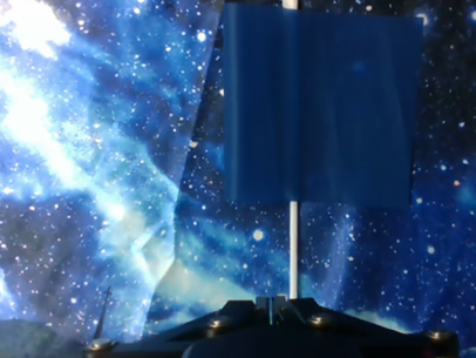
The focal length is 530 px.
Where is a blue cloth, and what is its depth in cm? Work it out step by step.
Pixel: (321, 67)
Edge pixels: (225, 102), (414, 109)
Apparent size = sqrt((414 - 225)^2 + (109 - 102)^2) = 189 px
Actual size ≈ 13.7 cm
Depth = focal length * actual size / apparent size = 530 * 13.7 / 189 = 38.4 cm
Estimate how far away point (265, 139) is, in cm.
39.0
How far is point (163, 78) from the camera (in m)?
0.392
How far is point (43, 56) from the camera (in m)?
0.396
